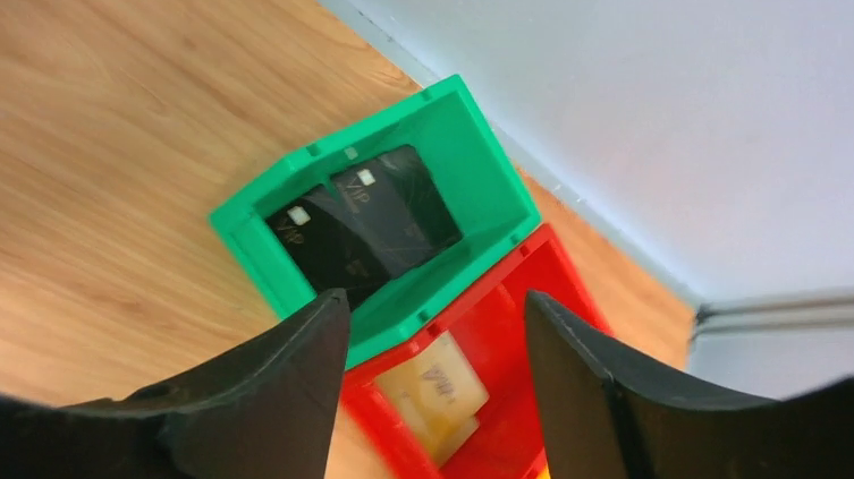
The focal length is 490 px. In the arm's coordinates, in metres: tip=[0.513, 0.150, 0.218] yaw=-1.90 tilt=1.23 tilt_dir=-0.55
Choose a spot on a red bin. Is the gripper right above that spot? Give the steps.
Red bin: at (485, 476)
Spot straight below the gripper: (271, 346)
Offset right in the image ≈ 0.134 m
Offset up in the image ≈ -0.080 m
Image right, in the arm's axes = (cos(yaw), sin(yaw)) = (cos(-1.90), sin(-1.90)) = (-0.323, -0.946)
Image up, in the arm's axes = (-sin(yaw), cos(yaw)) = (0.946, -0.323)
Move = offset right · image right + offset up · image up = 0.134 · (-0.323, -0.946) + (-0.080) · (0.946, -0.323) = (-0.119, -0.101) m
Target = tip + move = (0.513, 0.150) + (-0.119, -0.101) = (0.394, 0.049) m
Distance to move = √((-0.119)² + (-0.101)²) = 0.156 m
Lined up (within 0.02 m)? 0.156 ≥ 0.02, so no
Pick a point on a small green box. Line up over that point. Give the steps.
Small green box: at (436, 122)
Spot straight below the gripper: (271, 346)
Offset right in the image ≈ 0.093 m
Offset up in the image ≈ 0.164 m
Image right, in the arm's axes = (cos(yaw), sin(yaw)) = (cos(-1.90), sin(-1.90)) = (-0.323, -0.946)
Image up, in the arm's axes = (-sin(yaw), cos(yaw)) = (0.946, -0.323)
Move = offset right · image right + offset up · image up = 0.093 · (-0.323, -0.946) + 0.164 · (0.946, -0.323) = (0.125, -0.141) m
Target = tip + move = (0.513, 0.150) + (0.125, -0.141) = (0.638, 0.009) m
Distance to move = √(0.125² + (-0.141)²) = 0.188 m
Lined up before the move (within 0.02 m)? 0.188 ≥ 0.02, so no
